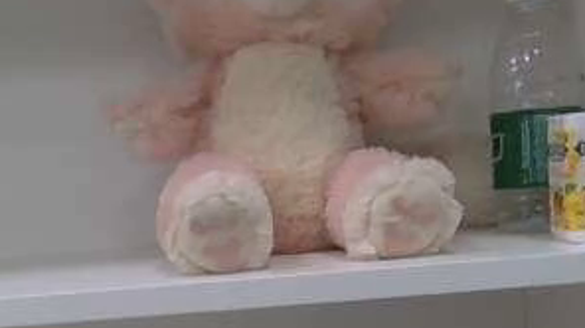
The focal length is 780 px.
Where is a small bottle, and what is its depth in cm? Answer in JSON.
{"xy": [536, 80], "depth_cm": 52.9}
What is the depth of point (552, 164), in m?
0.49
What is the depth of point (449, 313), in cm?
69.5
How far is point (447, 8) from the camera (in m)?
0.65
